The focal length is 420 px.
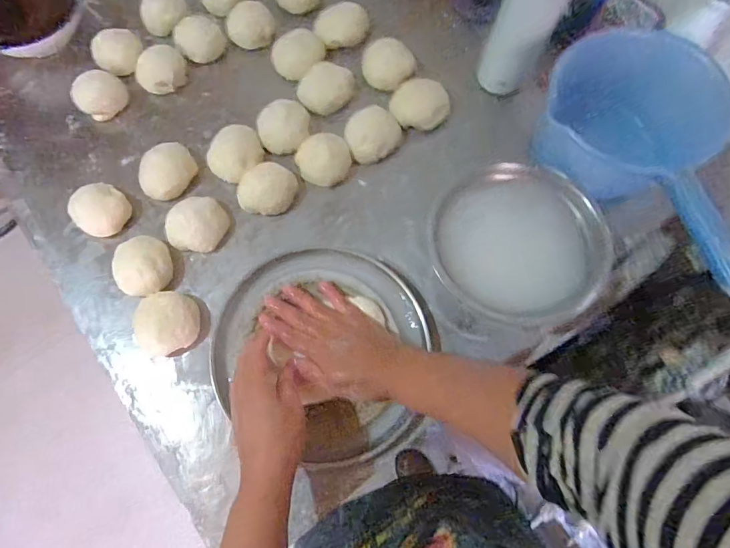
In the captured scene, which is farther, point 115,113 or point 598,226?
point 115,113

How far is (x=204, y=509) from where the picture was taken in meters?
0.433

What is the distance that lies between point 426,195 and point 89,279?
0.434 meters

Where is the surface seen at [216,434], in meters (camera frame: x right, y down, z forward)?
(-0.164, 0.175, 0.451)

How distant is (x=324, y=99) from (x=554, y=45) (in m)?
0.340

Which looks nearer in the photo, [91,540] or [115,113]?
[115,113]

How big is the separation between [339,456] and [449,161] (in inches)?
15.17

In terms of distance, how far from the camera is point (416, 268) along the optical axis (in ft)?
1.728

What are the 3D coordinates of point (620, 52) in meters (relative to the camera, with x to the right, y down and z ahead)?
(0.291, -0.256, 0.520)

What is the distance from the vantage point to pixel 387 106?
0.586 metres

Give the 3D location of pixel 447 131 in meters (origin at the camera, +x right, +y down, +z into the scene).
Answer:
(0.108, -0.192, 0.585)

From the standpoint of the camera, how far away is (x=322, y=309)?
469 millimetres

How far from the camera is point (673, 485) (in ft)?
0.735

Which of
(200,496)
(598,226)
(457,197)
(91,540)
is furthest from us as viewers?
(91,540)

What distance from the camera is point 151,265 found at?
1.543 feet

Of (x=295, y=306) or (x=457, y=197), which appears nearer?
(x=295, y=306)

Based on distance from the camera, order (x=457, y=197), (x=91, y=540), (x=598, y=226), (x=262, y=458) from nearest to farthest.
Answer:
(x=262, y=458) → (x=598, y=226) → (x=457, y=197) → (x=91, y=540)

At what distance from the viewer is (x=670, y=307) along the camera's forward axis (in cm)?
57.3

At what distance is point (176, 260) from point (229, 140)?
0.164 metres

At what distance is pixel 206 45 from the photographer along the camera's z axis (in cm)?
59.0

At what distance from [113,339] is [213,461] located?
0.189 meters

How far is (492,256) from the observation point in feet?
1.754

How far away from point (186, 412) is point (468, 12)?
664 mm
